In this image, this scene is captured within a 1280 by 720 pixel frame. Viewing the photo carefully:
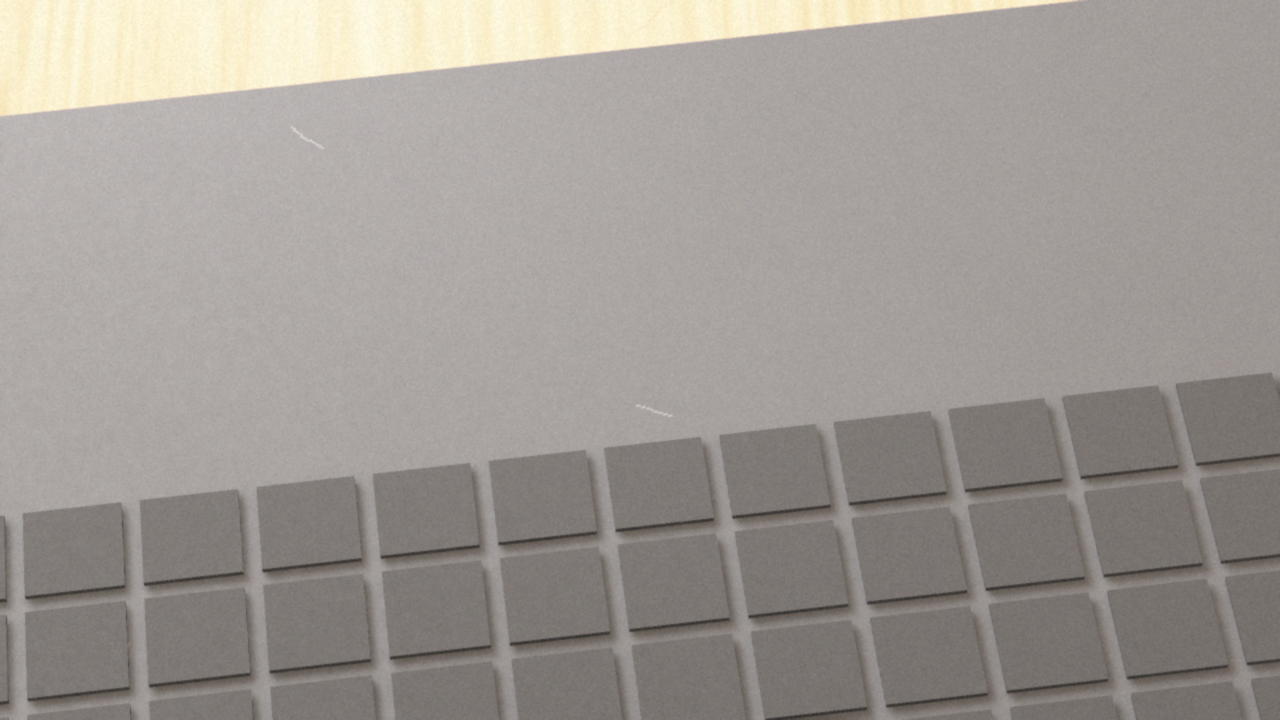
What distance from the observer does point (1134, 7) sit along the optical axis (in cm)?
64.6

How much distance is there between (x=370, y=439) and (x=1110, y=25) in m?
0.155

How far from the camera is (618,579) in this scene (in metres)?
0.578

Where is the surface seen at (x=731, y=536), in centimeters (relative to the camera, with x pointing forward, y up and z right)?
(58.2, -2.8, 1.5)

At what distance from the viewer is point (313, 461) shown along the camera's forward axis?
1.945 ft

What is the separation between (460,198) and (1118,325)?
0.377ft

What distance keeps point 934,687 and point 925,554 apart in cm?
2.5

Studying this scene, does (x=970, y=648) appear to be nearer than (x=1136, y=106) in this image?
Yes

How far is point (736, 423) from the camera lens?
23.44 inches

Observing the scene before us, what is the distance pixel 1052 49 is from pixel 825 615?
0.125 metres

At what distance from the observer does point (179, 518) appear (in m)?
0.586

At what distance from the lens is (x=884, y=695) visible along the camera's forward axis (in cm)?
56.3

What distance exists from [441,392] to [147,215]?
6.5cm

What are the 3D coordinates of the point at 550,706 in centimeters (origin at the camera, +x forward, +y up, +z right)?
(56.4, -5.4, -1.4)

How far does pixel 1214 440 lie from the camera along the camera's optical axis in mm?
590

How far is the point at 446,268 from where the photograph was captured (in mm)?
616

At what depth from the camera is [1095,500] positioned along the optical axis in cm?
58.4

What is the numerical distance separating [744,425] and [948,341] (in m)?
0.038

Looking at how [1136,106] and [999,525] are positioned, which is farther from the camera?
[1136,106]

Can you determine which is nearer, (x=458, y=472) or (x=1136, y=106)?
(x=458, y=472)

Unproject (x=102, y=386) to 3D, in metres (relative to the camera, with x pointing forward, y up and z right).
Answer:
(0.603, -0.004, -0.090)
